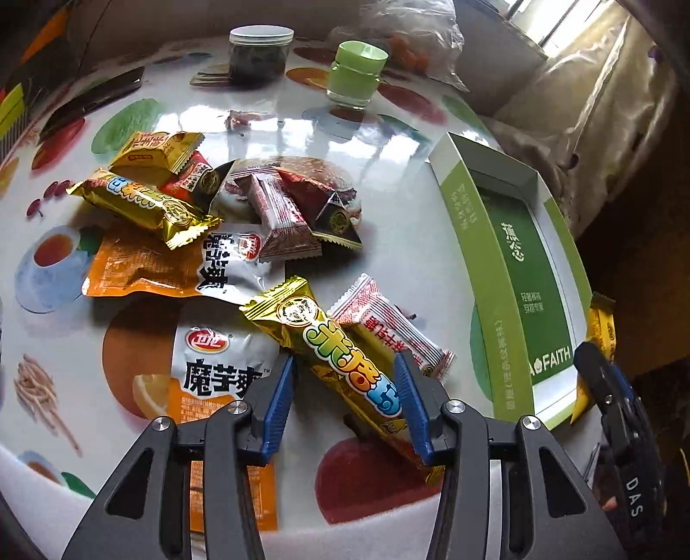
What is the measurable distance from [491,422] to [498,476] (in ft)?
0.348

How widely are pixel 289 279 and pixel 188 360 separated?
68 millimetres

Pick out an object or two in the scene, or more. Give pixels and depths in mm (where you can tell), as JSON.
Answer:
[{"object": "dark jar", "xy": [258, 54]}, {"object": "box", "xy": [483, 241], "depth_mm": 161}, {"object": "long gold bar", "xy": [332, 349], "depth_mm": 110}, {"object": "red-and-white candy packet", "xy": [387, 331], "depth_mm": 127}, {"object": "green-lidded jar", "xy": [356, 73], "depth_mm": 191}]

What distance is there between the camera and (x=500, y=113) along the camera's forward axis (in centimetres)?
46.9

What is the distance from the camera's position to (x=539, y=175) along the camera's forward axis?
0.222m

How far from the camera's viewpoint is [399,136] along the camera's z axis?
8.78 inches

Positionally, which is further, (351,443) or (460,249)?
(460,249)

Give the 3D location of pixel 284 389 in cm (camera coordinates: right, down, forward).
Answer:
(-2.2, 3.8, 9.4)

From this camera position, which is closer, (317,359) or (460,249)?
(317,359)

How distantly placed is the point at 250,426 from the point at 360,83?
28.1cm

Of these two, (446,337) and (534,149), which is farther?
(534,149)

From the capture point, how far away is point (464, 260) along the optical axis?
7.15 inches

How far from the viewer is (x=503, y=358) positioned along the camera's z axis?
0.467 feet

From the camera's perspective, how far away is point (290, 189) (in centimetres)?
13.9

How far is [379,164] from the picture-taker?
196 millimetres

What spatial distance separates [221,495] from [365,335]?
3.73 inches

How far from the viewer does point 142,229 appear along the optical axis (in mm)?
118

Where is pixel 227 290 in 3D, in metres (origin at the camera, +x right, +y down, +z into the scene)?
(-0.056, 0.001, 0.120)
